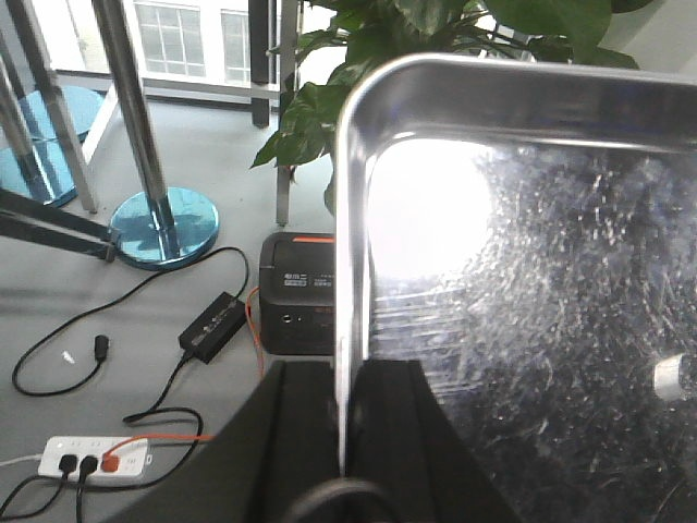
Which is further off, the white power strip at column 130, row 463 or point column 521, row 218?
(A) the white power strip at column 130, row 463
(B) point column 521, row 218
A
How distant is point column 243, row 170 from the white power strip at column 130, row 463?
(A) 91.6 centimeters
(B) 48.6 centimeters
A
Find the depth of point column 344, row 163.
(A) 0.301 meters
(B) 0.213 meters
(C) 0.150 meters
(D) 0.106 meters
C
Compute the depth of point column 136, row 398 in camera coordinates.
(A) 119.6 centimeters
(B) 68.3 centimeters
A
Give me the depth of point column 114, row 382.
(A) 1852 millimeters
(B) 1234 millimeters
B
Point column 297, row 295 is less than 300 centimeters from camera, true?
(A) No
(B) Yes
B
